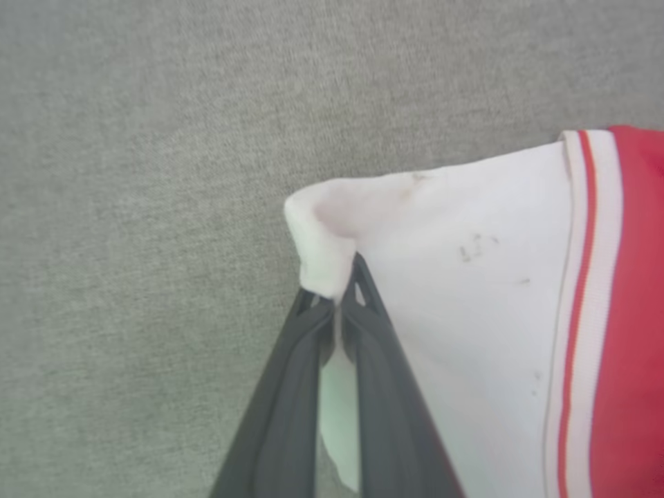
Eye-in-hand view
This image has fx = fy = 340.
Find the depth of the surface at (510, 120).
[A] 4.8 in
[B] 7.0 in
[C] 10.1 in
A
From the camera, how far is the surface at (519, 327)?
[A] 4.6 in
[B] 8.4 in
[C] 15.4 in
A
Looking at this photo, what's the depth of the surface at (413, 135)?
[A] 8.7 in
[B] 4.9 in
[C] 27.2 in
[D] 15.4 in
B
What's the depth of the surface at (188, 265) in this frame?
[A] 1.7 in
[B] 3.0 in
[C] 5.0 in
C
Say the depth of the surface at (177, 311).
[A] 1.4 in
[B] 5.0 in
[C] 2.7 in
B
